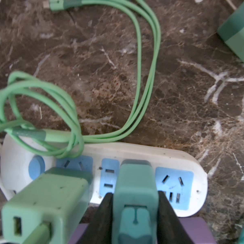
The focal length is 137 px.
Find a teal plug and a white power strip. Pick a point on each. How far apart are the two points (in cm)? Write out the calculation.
Teal plug: pixel (135, 184), depth: about 8.0 cm
White power strip: pixel (172, 156), depth: about 12.3 cm
Offset across the image: about 3.4 cm
Depth offset = 12.3 - 8.0 = 4.3 cm
Straight-line distance = sqrt(offset across the image^2 + depth offset^2) = sqrt(3.4^2 + 4.3^2) = 5.5 cm
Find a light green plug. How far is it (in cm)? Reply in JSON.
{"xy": [50, 196], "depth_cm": 8.7}
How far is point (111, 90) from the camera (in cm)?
14.6
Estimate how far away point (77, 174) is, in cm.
11.4
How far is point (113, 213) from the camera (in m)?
0.076
